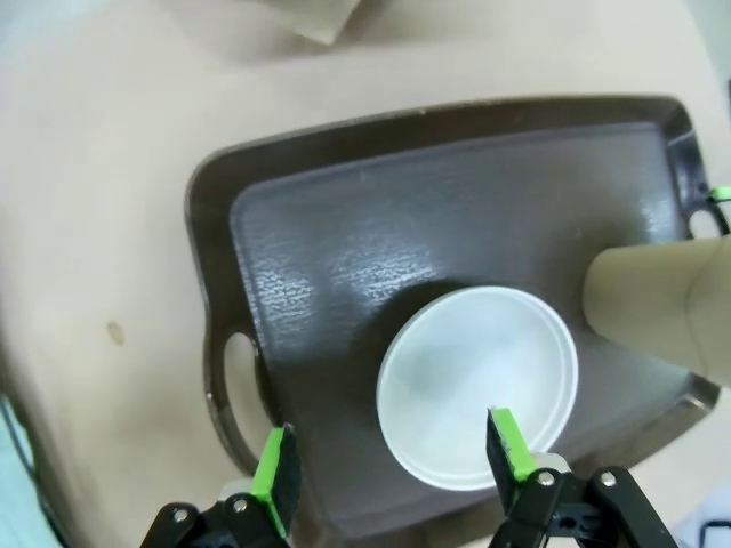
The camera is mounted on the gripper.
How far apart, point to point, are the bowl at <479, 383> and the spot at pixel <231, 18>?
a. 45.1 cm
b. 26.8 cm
b
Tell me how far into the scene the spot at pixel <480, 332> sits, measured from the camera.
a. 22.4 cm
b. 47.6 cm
a
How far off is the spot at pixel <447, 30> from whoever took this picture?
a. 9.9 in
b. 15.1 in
a
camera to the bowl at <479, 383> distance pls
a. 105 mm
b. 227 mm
b
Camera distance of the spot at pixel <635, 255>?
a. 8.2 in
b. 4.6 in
a
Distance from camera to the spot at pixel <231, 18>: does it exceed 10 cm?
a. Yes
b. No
a
